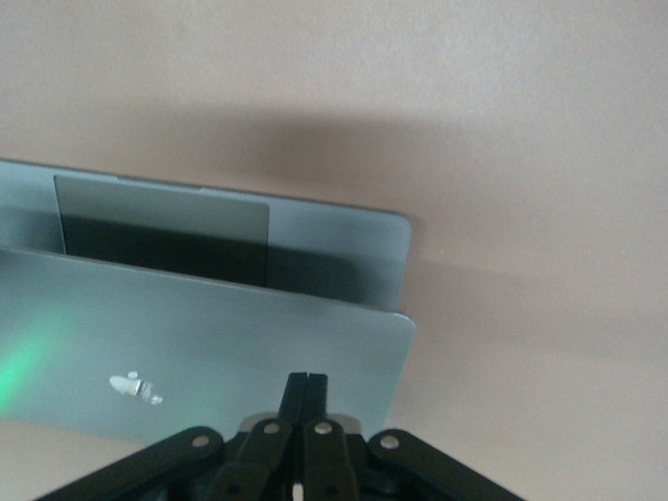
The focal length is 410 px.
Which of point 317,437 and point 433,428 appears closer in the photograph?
point 317,437

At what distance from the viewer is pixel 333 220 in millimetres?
234

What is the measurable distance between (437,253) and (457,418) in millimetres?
128

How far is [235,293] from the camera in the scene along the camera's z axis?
18.0cm

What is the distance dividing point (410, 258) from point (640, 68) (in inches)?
5.94

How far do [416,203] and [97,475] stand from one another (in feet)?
0.631

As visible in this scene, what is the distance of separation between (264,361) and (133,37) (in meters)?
0.186

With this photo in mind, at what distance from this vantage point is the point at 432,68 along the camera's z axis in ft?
0.685

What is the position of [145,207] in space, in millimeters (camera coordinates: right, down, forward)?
(-115, -27, 243)

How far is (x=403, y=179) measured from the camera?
0.757 ft

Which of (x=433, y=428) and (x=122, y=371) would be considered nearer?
(x=122, y=371)

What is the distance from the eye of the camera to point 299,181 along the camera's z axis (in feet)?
0.776

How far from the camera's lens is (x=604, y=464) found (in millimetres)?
291

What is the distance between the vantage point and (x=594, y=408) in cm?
27.4

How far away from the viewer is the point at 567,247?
236 mm

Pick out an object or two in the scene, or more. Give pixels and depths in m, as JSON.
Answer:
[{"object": "lid", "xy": [210, 335], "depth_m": 0.191}, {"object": "trackpad", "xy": [157, 224], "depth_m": 0.246}]

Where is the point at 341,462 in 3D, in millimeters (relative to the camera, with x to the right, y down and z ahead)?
(1, 51, 97)

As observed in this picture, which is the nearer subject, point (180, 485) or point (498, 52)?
point (180, 485)
